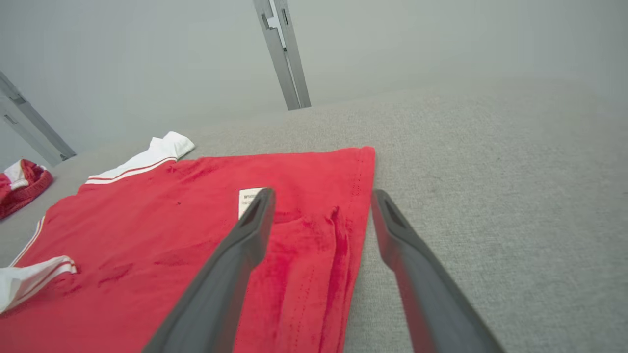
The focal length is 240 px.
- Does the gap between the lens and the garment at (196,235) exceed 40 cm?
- nope
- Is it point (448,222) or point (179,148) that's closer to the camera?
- point (448,222)
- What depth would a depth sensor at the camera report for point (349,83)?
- approx. 68.2 cm
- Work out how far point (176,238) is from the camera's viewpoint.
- approx. 23.5 cm
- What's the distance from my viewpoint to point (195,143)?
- approx. 40.0 cm
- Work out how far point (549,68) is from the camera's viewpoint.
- approx. 60.0 cm
